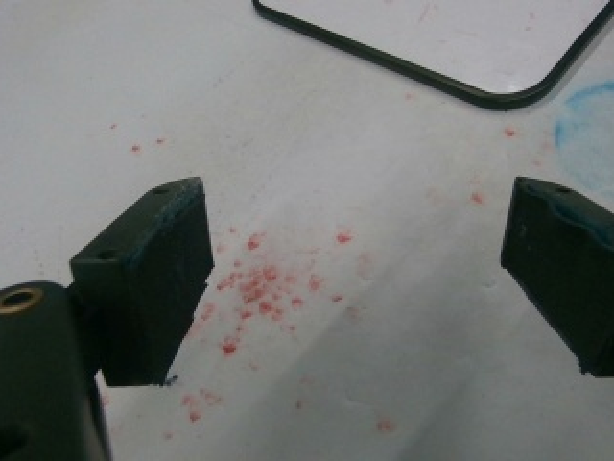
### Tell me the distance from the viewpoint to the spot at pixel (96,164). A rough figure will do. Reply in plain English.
20 centimetres or so.

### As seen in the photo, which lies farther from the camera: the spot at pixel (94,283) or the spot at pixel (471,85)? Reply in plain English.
That would be the spot at pixel (471,85).

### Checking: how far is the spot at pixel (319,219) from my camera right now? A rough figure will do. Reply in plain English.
I'd estimate 15 centimetres.

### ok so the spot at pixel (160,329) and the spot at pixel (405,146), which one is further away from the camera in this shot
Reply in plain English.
The more distant is the spot at pixel (405,146).

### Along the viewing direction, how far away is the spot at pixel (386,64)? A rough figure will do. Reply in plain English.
The depth is 17 centimetres.

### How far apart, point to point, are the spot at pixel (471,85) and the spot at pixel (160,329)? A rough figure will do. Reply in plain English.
I'd say 13 centimetres.

